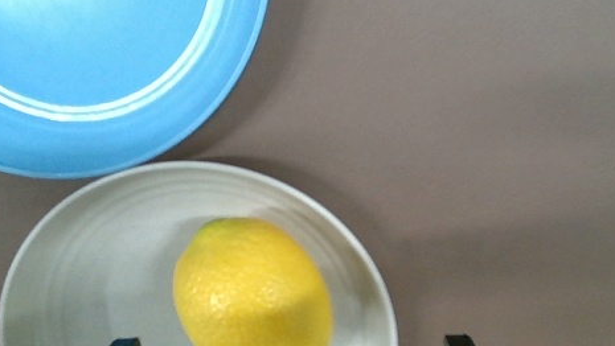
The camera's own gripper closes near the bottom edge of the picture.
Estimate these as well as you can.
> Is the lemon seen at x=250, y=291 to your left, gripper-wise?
Yes
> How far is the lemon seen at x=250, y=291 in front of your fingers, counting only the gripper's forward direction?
5.2cm
